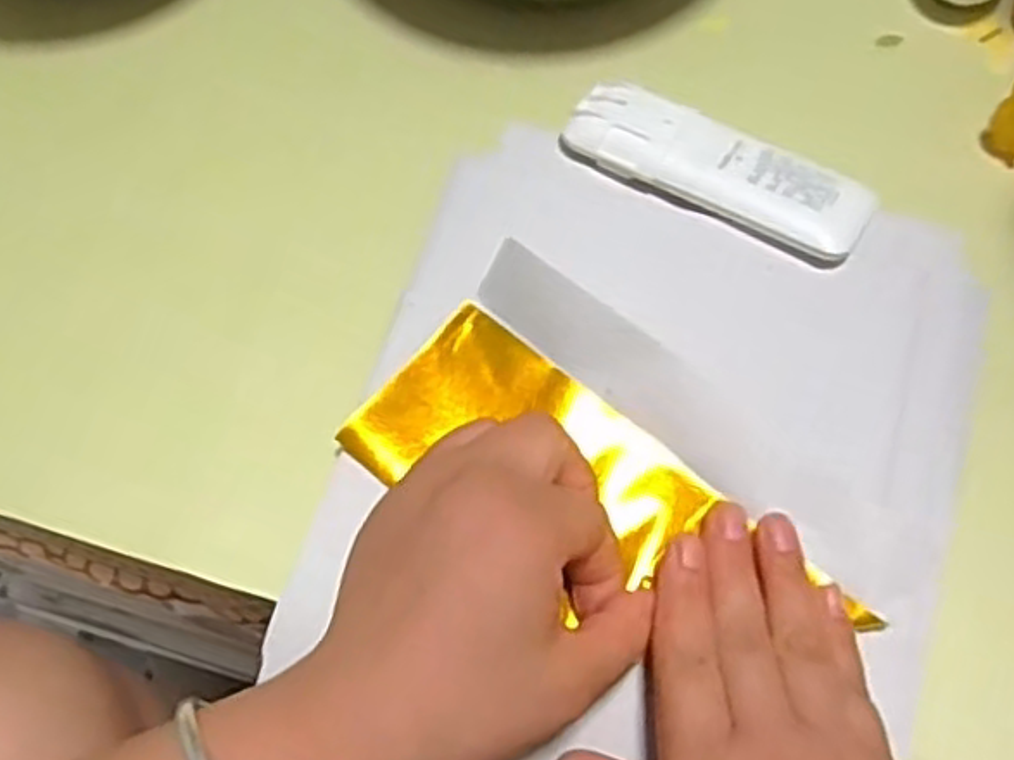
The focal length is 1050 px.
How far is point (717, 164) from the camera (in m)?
0.413
